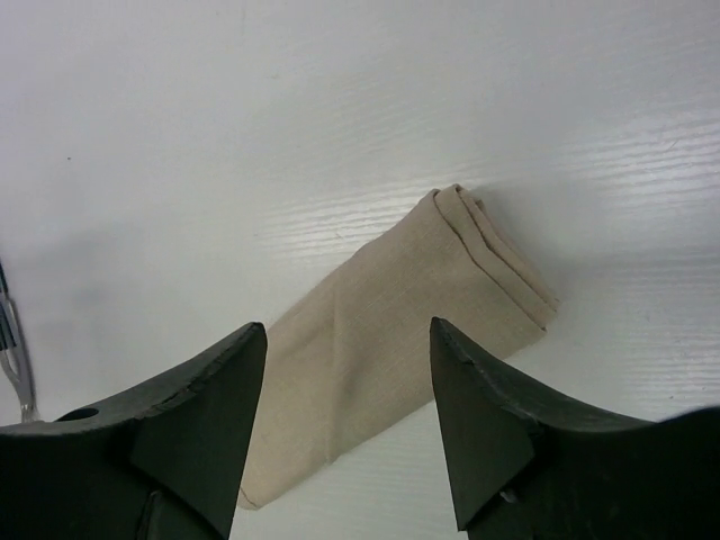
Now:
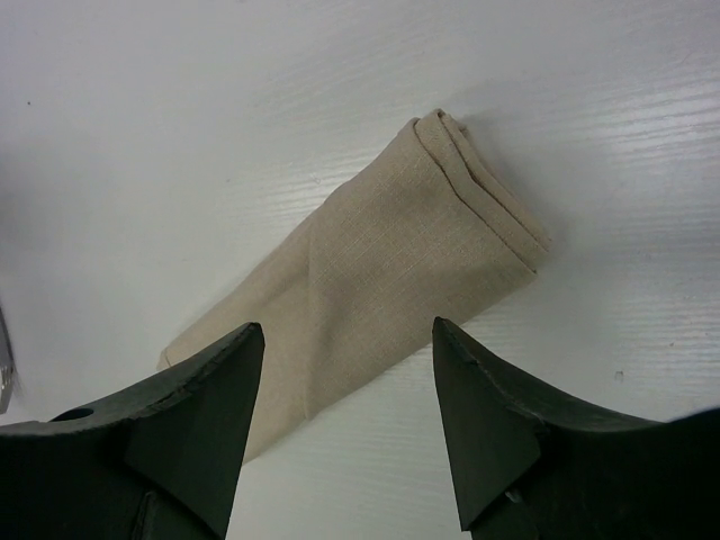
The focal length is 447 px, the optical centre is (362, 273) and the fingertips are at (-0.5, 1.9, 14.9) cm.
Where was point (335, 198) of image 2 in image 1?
[359, 258]
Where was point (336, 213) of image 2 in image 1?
[361, 271]
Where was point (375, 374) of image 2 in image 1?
[394, 420]
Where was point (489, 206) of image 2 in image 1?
[502, 270]
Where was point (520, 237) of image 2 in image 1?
[530, 299]
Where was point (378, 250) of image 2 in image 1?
[399, 306]
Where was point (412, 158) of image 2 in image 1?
[432, 225]
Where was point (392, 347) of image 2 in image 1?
[411, 395]
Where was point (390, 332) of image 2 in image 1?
[410, 381]
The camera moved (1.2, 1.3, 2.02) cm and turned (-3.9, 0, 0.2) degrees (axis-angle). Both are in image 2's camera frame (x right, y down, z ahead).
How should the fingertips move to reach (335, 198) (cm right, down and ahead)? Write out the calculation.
Match in image 1: (359, 258)
Lens distortion: small
With the camera's turn undone = (359, 258) rotated by (3.9, 0, -0.2) degrees = (359, 227)
Parallax in y = 227 - 198 = 29 px
Pixels from centre = 227 - 273 = -46 px
Depth = (focal length × move down - pixels from centre × move ahead) / parallax = (447 × 1.3 - (-46) × 2.02) / 29 = (581.1 - (-92.92)) / 29 = 674.02 / 29 = 23.2 cm
Right of the camera = (x - centre x) × depth / focal length = (335 - 362) × 23.2 / 447 = -1.4 cm
Down from the camera = (y - centre y) × depth / focal length = (198 - 273) × 23.2 / 447 = -3.9 cm
From the fingertips = (right, down, depth) - fingertips = (-1.4, -3.9, 23.2) - (-0.5, 1.9, 14.9) = (-0.9, -5.8, 8.3) cm
If I closed now, would that point be between the fingertips? no
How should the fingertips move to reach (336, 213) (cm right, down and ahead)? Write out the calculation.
Match in image 1: (361, 271)
Lens distortion: small
With the camera's turn undone = (361, 271) rotated by (3.9, 0, -0.2) degrees = (361, 241)
Parallax in y = 241 - 213 = 28 px
Pixels from centre = 241 - 273 = -32 px
Depth = (focal length × move down - pixels from centre × move ahead) / parallax = (447 × 1.3 - (-32) × 2.02) / 28 = (581.1 - (-64.64)) / 28 = 645.74 / 28 = 23.1 cm
Right of the camera = (x - centre x) × depth / focal length = (336 - 362) × 23.1 / 447 = -1.3 cm
Down from the camera = (y - centre y) × depth / focal length = (213 - 273) × 23.1 / 447 = -3.1 cm
From the fingertips = (right, down, depth) - fingertips = (-1.3, -3.1, 23.1) - (-0.5, 1.9, 14.9) = (-0.8, -5.0, 8.2) cm
If I closed now, would that point be between the fingertips? no
